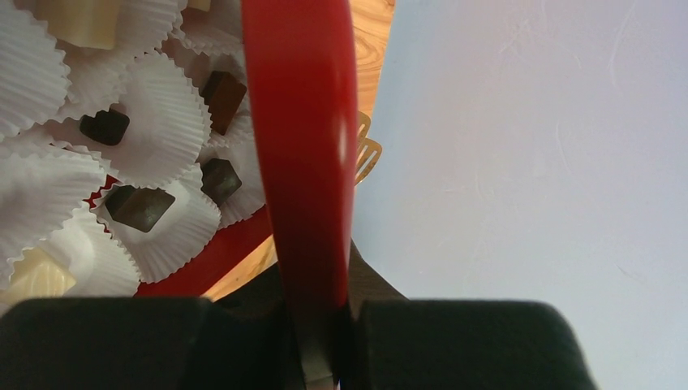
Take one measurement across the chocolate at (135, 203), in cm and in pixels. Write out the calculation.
True size ≈ 3.1 cm
Opposite edges: (111, 194), (162, 214)
Apparent size = √((162 - 111)² + (214 - 194)²) = 55 px
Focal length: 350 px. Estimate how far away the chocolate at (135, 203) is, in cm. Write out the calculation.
Depth = focal length · true size / apparent size = 350 · 3.1 / 55 = 19.7 cm
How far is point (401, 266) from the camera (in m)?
0.611
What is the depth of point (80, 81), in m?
0.144
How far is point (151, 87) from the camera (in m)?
0.173
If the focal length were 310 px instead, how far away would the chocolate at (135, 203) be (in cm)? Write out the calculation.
Depth = focal length · true size / apparent size = 310 · 3.1 / 55 = 17.5 cm
